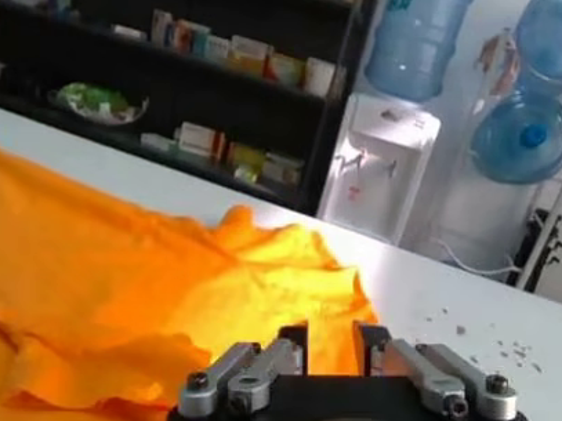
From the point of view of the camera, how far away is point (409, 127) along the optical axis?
4.550ft

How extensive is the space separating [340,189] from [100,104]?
102.6 cm

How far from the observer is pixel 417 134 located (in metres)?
1.387

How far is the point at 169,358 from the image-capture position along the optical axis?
0.284 meters

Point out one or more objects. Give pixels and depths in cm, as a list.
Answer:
- shirt (31, 260): 36.0 cm

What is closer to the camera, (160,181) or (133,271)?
(133,271)

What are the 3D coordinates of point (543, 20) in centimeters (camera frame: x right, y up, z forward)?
(71.4, 51.7, 119.3)

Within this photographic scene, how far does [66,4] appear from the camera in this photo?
6.138 ft

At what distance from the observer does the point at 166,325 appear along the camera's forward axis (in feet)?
1.058

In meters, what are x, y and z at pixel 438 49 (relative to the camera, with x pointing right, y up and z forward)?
(0.487, 0.497, 1.377)

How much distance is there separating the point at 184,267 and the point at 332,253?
0.166m

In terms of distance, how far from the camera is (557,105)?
1.319 meters

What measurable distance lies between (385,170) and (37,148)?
3.573 ft

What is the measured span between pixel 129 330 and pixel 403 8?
4.385ft

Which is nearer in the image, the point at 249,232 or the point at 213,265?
the point at 213,265

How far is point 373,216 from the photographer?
5.037ft

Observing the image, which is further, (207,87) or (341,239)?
(207,87)

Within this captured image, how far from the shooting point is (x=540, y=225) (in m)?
1.478
